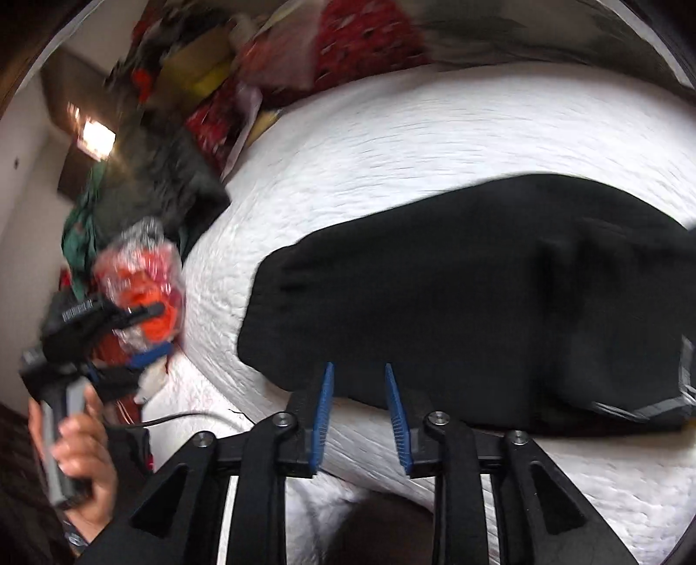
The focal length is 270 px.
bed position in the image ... (435, 144)
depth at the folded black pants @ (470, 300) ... 14.2 centimeters
